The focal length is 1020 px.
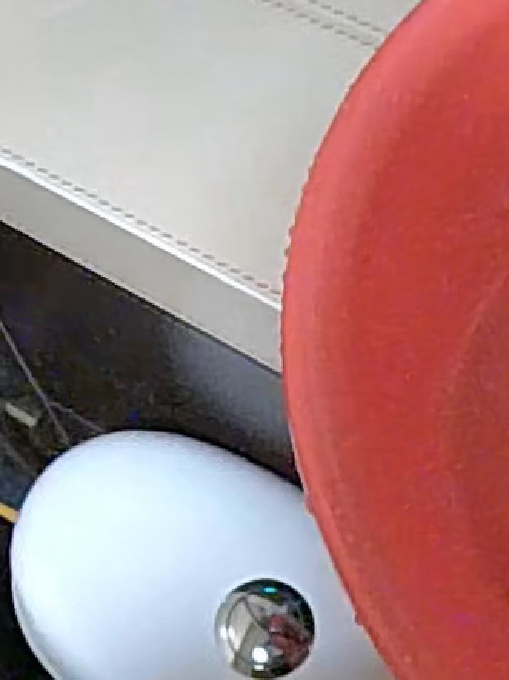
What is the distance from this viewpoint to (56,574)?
2.016 feet

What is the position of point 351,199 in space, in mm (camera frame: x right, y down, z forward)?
(30, -43, 320)

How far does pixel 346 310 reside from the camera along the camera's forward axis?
0.306 meters

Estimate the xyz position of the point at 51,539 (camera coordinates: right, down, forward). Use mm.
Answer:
(-124, 122, 618)

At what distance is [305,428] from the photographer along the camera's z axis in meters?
0.285

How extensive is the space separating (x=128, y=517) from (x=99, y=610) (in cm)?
5.9

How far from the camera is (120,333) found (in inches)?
29.51

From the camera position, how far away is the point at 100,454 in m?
0.638

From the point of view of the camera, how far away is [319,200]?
0.318 m

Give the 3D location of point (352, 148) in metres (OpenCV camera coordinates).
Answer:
(0.031, -0.060, 0.325)

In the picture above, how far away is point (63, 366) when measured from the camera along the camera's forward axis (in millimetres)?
769

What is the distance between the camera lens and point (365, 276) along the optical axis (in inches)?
12.34

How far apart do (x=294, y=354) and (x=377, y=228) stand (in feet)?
0.181

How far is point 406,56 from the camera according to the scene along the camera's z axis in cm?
33.6
